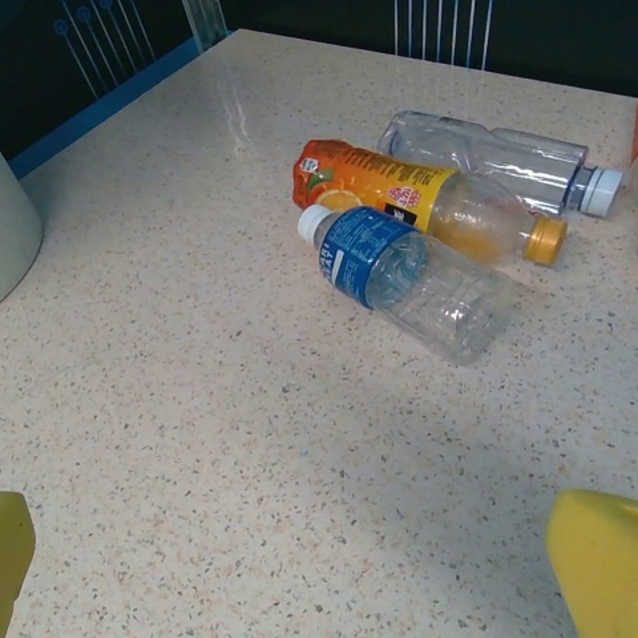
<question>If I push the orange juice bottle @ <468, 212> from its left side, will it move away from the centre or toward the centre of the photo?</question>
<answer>away from the centre</answer>
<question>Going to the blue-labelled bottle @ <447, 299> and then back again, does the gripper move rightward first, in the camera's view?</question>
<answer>yes</answer>
